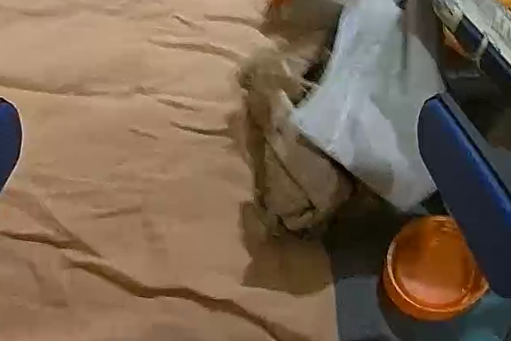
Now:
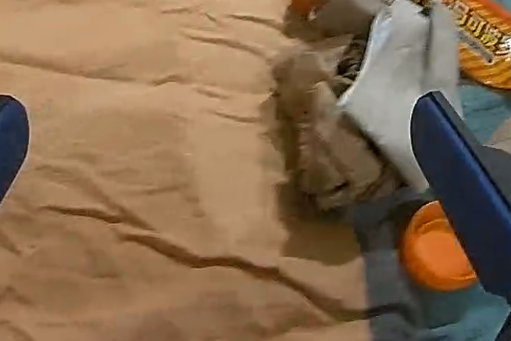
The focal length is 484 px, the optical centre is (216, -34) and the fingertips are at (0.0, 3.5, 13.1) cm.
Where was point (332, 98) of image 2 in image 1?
[289, 110]
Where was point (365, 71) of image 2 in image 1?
[331, 74]
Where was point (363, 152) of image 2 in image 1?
[326, 167]
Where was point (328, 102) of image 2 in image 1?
[284, 114]
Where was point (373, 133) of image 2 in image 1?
[336, 146]
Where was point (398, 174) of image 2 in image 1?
[370, 189]
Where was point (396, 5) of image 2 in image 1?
out of view
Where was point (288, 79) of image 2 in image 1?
[254, 86]
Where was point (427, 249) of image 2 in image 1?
[412, 274]
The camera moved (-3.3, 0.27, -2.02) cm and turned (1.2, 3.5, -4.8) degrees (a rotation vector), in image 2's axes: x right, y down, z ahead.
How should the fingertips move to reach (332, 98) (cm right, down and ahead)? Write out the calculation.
Same point in image 1: (289, 110)
Lens distortion: small
Corrected for the turn = (289, 110) rotated by (-1.2, -3.5, 4.8) degrees = (247, 124)
Shift in x = 247 - 332 = -85 px
Pixels from centre = 247 - 216 = 31 px
Depth = (focal length * move right - pixels from centre * move ahead) / shift = (484 * (-3.3) - 31 * (-2.02)) / (-85) = (-1597.2 - (-62.62)) / (-85) = -1534.58 / (-85) = 18.1 cm
Right of the camera ~ 4.5 cm
Down from the camera ~ 5.2 cm
From the fingertips = (right, down, depth) - fingertips = (4.5, 5.2, 18.1) - (0.0, 3.5, 13.1) = (4.5, 1.7, 5.0) cm
Is that point where the fingertips would close? no
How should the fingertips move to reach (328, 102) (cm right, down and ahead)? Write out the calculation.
Same point in image 1: (284, 114)
Lens distortion: small
Corrected for the turn = (284, 114) rotated by (-1.2, -3.5, 4.8) degrees = (241, 128)
Shift in x = 241 - 328 = -87 px
Pixels from centre = 241 - 216 = 25 px
Depth = (focal length * move right - pixels from centre * move ahead) / shift = (484 * (-3.3) - 25 * (-2.02)) / (-87) = (-1597.2 - (-50.5)) / (-87) = -1546.7 / (-87) = 17.8 cm
Right of the camera ~ 4.3 cm
Down from the camera ~ 5.2 cm
From the fingertips = (right, down, depth) - fingertips = (4.3, 5.2, 17.8) - (0.0, 3.5, 13.1) = (4.3, 1.7, 4.7) cm
Is that point where the fingertips would close? no
